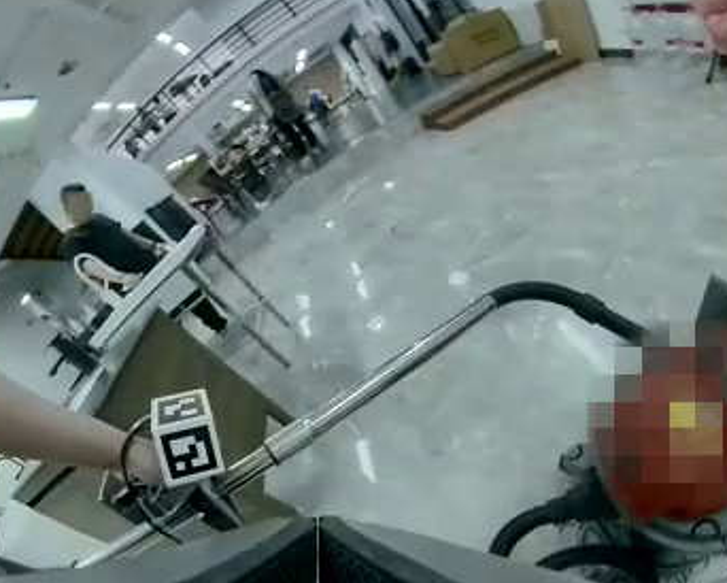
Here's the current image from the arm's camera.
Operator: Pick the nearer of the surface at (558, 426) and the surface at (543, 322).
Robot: The surface at (558, 426).
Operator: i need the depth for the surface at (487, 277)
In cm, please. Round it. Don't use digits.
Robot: One hundred thirty-two centimetres.
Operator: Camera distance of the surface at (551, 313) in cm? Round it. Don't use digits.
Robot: One hundred two centimetres.
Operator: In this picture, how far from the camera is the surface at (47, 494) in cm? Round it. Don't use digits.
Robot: Sixty centimetres.
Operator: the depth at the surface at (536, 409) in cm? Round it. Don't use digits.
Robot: Eighty centimetres.
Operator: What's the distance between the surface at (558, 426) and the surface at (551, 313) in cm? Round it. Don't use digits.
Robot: Forty-one centimetres.
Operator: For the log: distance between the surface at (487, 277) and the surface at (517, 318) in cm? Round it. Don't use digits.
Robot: Twenty-eight centimetres.
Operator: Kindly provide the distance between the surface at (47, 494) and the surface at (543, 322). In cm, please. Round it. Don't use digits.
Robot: One hundred seventy-four centimetres.
